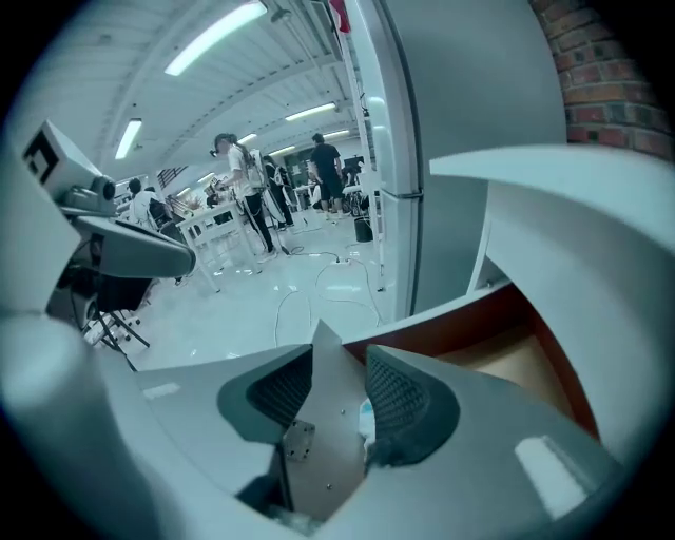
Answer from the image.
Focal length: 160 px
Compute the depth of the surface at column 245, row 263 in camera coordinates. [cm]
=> Estimated at 191.1cm.
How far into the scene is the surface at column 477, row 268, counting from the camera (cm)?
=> About 15.5cm from the camera.
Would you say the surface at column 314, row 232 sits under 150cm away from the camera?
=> Nope.
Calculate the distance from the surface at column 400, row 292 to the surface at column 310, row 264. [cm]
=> It's about 124.7cm.
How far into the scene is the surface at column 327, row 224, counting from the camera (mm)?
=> Looks like 2739mm.
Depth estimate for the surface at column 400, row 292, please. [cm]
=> 42.4cm, roughly.
